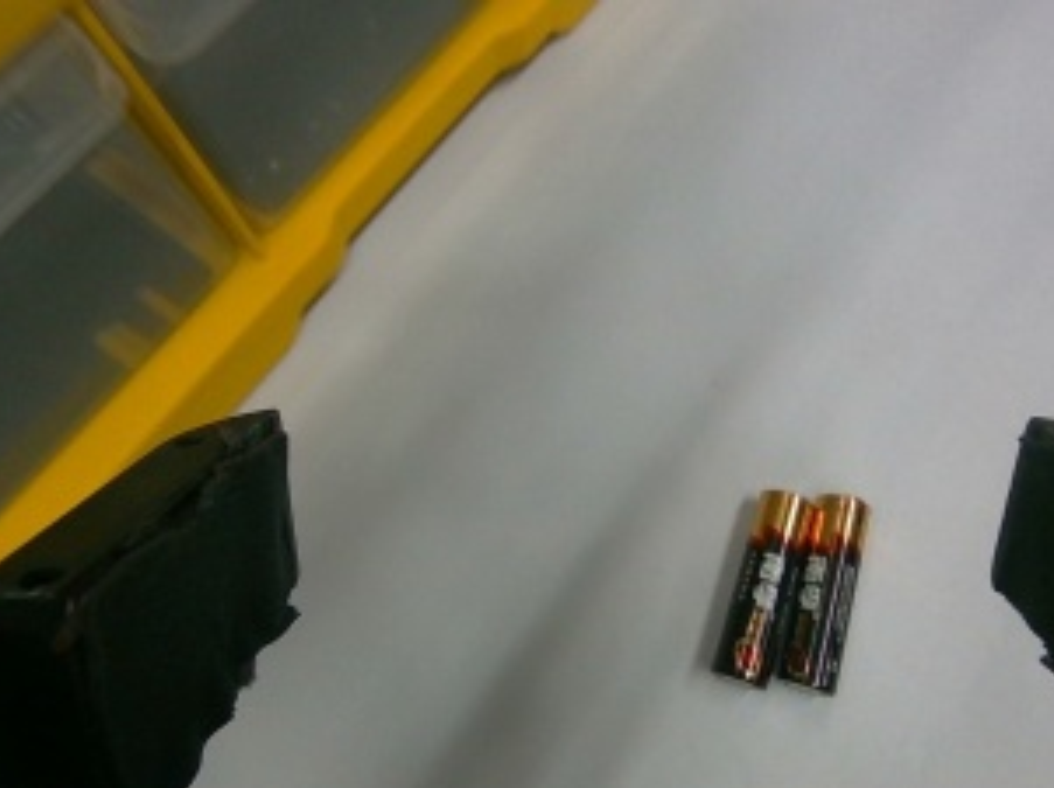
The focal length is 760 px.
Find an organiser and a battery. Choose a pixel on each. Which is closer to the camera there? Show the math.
Organiser: pixel (29, 253), depth ≈ 15.0 cm
Battery: pixel (747, 656), depth ≈ 18.7 cm
Depths: 15.0 < 18.7
Closer to the camera: organiser
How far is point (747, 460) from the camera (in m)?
0.212
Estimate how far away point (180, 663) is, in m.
0.069
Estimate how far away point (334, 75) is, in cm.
19.7
